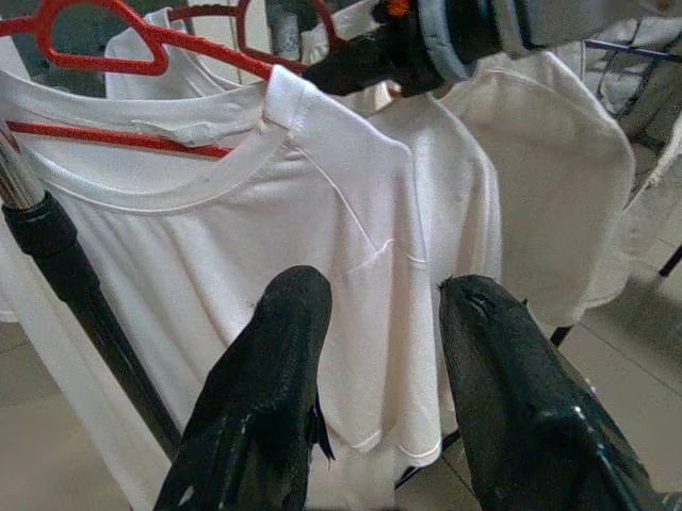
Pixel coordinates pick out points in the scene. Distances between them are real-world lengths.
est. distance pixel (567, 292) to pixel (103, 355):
446 millimeters.
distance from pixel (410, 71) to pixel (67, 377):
405 millimeters.
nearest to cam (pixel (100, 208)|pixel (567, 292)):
Pixel (100, 208).
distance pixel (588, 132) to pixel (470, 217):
143 millimeters.
